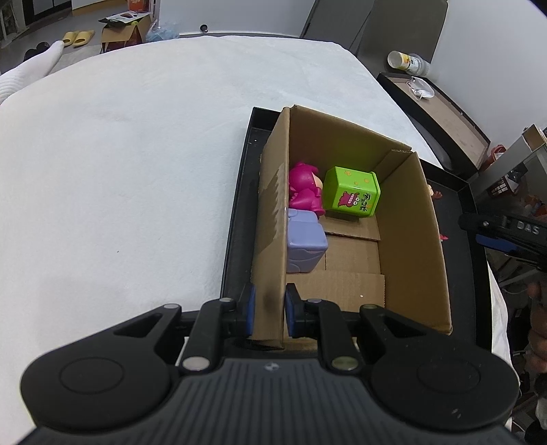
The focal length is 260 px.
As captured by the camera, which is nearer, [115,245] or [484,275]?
[115,245]

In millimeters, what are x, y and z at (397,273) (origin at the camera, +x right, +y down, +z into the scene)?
(136, 48, 247)

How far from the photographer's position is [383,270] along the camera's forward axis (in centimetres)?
27.2

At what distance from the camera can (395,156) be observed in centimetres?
25.8

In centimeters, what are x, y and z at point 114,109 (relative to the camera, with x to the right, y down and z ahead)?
(-23.1, -17.4, 29.3)

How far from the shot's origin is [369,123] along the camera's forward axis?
1.359 ft

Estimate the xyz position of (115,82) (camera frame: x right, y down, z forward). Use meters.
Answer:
(-0.262, -0.244, 0.315)

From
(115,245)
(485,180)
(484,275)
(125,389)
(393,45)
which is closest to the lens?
(125,389)

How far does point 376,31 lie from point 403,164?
2.038 feet

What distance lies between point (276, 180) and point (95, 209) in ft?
0.66

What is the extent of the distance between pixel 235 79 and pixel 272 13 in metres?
1.28

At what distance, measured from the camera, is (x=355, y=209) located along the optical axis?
0.26 meters

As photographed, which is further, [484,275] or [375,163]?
[484,275]

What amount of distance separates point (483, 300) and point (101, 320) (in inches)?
20.92

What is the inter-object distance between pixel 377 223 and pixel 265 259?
18.3 centimetres

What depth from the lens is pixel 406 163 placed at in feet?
0.84

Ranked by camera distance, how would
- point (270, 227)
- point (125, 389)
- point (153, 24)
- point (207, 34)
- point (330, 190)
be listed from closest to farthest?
point (125, 389) → point (270, 227) → point (330, 190) → point (153, 24) → point (207, 34)

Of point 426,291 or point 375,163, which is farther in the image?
point 375,163

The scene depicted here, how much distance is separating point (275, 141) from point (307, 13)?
63.86 inches

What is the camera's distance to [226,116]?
0.33 meters

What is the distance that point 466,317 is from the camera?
11.89 inches

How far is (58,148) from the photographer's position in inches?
9.75

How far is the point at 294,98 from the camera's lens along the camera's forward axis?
389mm
